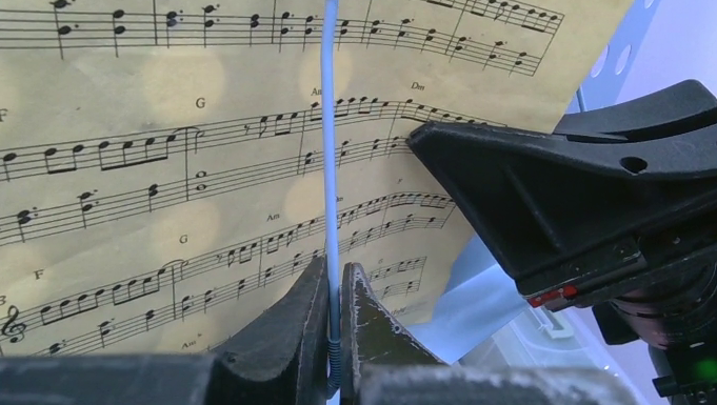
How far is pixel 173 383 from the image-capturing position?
3.3cm

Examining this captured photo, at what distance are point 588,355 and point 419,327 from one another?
1.779ft

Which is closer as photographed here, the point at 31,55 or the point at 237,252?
the point at 31,55

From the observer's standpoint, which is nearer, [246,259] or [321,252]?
[246,259]

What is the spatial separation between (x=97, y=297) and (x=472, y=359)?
0.650m

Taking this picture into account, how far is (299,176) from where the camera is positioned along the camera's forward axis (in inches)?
6.46

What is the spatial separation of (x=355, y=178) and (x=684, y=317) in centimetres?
18.5

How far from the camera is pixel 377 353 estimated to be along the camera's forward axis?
0.250 feet

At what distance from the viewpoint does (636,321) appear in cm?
24.0

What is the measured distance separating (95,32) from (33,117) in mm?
25

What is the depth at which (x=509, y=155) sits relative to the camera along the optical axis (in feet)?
0.568

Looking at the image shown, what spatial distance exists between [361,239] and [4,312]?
0.400ft

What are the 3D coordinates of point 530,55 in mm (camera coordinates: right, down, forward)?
(60, -52, 157)

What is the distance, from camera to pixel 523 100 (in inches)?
6.62

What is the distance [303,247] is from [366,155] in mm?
47

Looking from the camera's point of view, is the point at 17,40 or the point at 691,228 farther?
the point at 691,228

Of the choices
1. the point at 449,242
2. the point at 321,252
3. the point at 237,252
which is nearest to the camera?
the point at 237,252

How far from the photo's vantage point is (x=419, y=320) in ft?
0.841

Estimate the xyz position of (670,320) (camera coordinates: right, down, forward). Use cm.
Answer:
(15.8, 6.0, 22.8)

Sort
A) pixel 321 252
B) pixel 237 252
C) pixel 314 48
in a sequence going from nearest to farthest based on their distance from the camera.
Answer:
1. pixel 314 48
2. pixel 237 252
3. pixel 321 252

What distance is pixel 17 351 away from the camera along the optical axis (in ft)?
0.438

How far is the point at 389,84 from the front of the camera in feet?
0.511

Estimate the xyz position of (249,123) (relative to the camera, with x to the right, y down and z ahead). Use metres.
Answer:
(-0.034, -0.024, 0.140)
